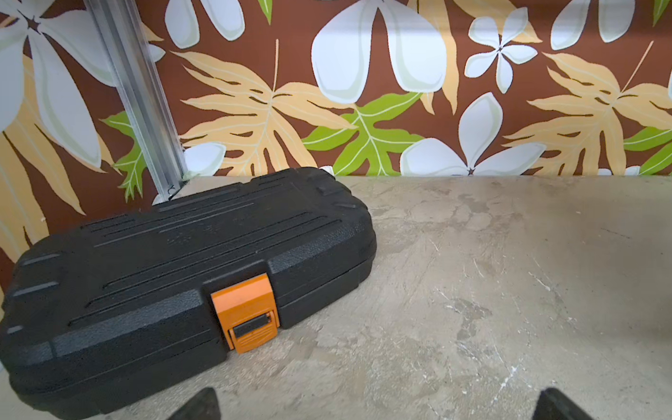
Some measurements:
**I need to know: is the spot at (324, 143) nearer the camera than the spot at (133, 358) is?**
no

**I need to know: is the spot at (400, 322) nearer the camera than the black case near (181, 285) is?**
no

**I need to know: is the spot at (382, 46) nearer the camera than the spot at (62, 255) is?**
no

**What distance is the spot at (454, 11) from the camera at? Measure in mm. Answer in a sentence.**
Measured from the camera, the spot at (454, 11) is 405 millimeters away.

**At what distance from the camera does the spot at (410, 78) appear? Measure in mm. Tell me briefly.**
The depth at the spot at (410, 78) is 450 millimeters.

**How far would I have to move to get from the spot at (382, 46) to the black case near (181, 285) in a straight line? Measure in mm. Answer in a sentence.**
The actual distance between the spot at (382, 46) and the black case near (181, 285) is close to 369 millimeters.

